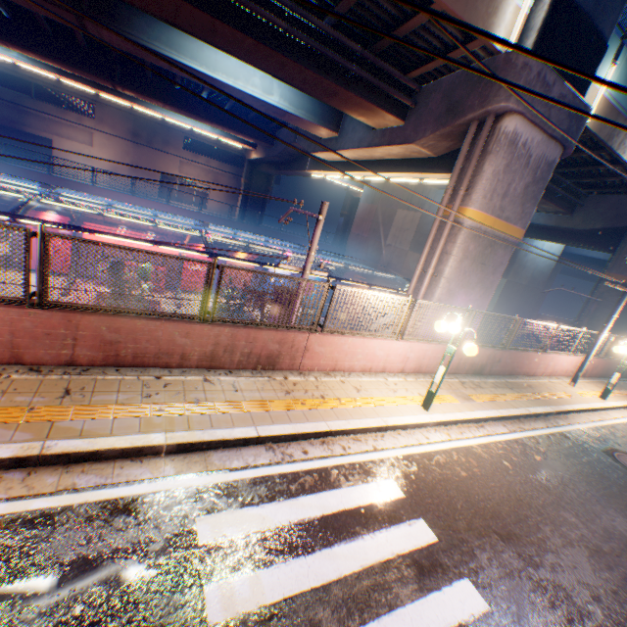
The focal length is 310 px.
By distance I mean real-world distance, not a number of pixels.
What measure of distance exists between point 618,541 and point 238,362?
7.58 meters

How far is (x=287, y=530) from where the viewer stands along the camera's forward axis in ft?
13.0

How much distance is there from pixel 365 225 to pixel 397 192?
4.52 m

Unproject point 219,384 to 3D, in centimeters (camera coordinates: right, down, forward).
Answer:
(-183, 139, 612)

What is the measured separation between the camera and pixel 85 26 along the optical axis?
12.2 m

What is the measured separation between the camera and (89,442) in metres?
4.11

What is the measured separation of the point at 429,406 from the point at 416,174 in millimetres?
10470

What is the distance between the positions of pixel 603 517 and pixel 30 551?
349 inches

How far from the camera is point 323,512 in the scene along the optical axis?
4.34m

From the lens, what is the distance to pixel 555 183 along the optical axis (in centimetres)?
1738

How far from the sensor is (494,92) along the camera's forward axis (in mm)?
9078

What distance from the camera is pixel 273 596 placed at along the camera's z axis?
3258 mm

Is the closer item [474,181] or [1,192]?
[474,181]

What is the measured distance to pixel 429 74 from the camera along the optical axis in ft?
38.0

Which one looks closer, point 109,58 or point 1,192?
point 1,192

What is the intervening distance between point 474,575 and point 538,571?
3.72ft

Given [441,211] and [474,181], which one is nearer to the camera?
[474,181]

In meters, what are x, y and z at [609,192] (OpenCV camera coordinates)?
(17.44, -7.12, 18.45)

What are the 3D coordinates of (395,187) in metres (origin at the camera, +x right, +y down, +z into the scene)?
(7.24, -11.14, 27.73)

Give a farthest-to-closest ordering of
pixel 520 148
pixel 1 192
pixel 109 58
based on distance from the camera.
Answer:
pixel 109 58 > pixel 1 192 > pixel 520 148

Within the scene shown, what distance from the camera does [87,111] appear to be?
37.0 meters

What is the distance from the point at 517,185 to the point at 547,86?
2687 mm

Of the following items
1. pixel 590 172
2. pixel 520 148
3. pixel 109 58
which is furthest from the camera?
pixel 109 58
